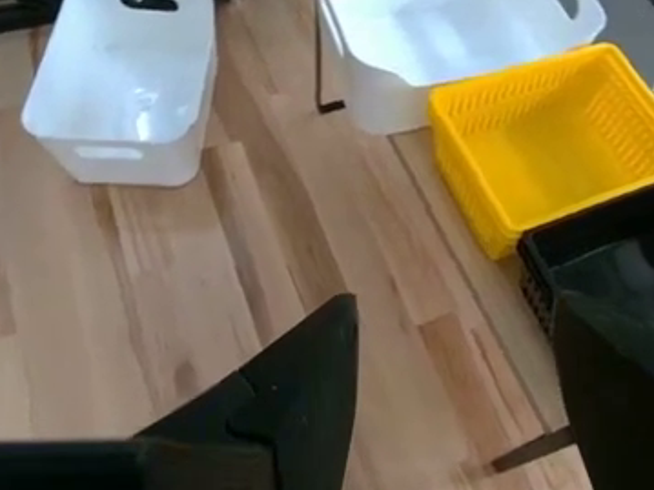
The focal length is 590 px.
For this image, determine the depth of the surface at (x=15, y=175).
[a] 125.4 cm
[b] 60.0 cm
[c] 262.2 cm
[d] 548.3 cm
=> [b]
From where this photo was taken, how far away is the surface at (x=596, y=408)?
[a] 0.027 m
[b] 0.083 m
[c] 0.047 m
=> [b]
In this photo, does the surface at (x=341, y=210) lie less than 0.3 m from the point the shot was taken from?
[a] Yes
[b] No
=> [b]
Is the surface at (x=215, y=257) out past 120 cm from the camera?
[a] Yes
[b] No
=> [b]
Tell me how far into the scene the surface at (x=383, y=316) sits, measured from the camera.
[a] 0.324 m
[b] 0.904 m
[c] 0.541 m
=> [c]
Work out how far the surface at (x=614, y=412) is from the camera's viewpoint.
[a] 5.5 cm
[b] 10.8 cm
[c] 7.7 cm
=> [c]
